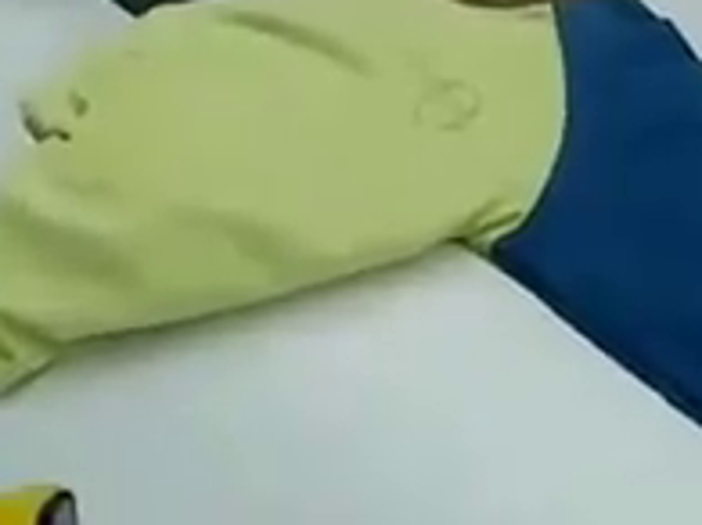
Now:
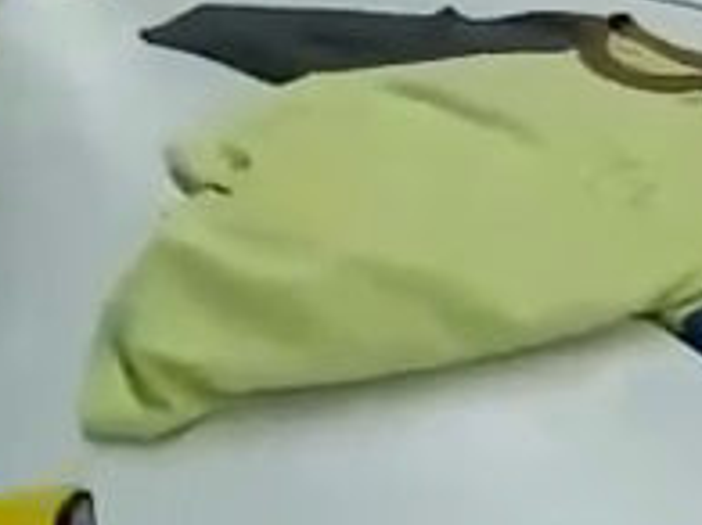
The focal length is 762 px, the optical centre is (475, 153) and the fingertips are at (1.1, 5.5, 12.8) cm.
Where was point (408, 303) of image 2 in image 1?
[228, 243]
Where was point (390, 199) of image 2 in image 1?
[222, 134]
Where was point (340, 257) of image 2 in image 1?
[167, 200]
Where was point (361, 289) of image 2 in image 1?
[185, 232]
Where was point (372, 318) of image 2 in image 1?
[193, 260]
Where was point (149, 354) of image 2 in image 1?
out of view
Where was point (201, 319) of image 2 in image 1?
[37, 271]
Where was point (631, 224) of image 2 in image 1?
[450, 148]
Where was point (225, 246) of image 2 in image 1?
[60, 197]
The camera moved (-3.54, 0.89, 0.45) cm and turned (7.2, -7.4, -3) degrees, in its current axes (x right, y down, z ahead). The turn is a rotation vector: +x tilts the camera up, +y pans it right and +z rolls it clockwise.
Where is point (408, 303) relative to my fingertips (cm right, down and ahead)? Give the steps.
In image 1: (228, 243)
Lens distortion: too large to triangulate
Depth by eye ≈ 26.5 cm
Right of the camera = (x − centre x) × depth / focal length = (408 − 475) × 26.5 / 762 = -2.3 cm
Down from the camera = (y − centre y) × depth / focal length = (303 − 153) × 26.5 / 762 = 5.2 cm
From the fingertips = (right, down, depth) − fingertips = (-2.3, 5.2, 26.5) − (1.1, 5.5, 12.8) = (-3.4, -0.3, 13.7) cm
Between the fingers? no
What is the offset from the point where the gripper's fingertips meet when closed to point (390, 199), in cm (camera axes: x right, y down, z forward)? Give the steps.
In image 1: (222, 134)
Lens distortion: too large to triangulate
Depth by eye ≈ 35.5 cm
Right of the camera = (x − centre x) × depth / focal length = (390 − 475) × 35.5 / 762 = -4.0 cm
Down from the camera = (y − centre y) × depth / focal length = (199 − 153) × 35.5 / 762 = 2.1 cm
From the fingertips = (right, down, depth) − fingertips = (-4.0, 2.1, 35.5) − (1.1, 5.5, 12.8) = (-5.1, -3.4, 22.7) cm
Between the fingers? no
